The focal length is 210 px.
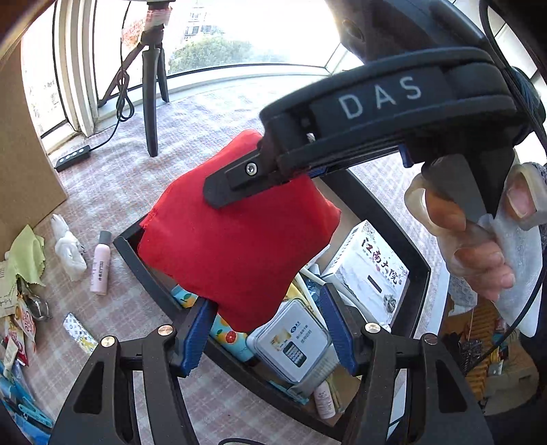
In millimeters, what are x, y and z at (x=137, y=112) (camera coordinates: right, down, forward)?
(-240, -218, 279)

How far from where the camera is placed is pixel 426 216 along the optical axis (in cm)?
8.7

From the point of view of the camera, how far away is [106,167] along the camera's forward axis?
22.4cm

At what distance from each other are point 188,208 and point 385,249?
29.3 cm

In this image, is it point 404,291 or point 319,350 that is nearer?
point 319,350

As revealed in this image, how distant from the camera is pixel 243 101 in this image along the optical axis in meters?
0.38

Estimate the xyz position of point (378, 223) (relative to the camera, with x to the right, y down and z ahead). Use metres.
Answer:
(0.188, -0.015, 0.330)

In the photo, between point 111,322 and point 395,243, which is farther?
point 395,243

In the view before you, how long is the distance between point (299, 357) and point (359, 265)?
0.468 ft

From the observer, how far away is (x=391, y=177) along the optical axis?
0.47 meters

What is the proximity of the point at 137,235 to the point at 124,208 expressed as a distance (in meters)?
0.08

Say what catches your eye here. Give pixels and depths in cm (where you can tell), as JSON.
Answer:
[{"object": "pink bottle", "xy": [101, 263], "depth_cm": 16.9}, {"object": "white crumpled wrapper", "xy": [69, 249]}, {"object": "white printed box", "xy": [368, 270], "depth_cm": 26.1}, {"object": "black-walled tray", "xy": [415, 259], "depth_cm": 31.7}, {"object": "red pouch", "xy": [236, 249], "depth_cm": 10.0}, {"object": "grey-lidded tin", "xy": [293, 346], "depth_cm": 18.3}]

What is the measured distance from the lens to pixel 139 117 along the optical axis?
0.28 m

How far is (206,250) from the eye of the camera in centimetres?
9.7

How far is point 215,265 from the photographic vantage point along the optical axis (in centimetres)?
9.7

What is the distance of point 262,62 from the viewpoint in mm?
468

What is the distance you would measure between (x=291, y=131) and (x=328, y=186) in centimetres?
31.6

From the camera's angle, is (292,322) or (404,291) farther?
(404,291)
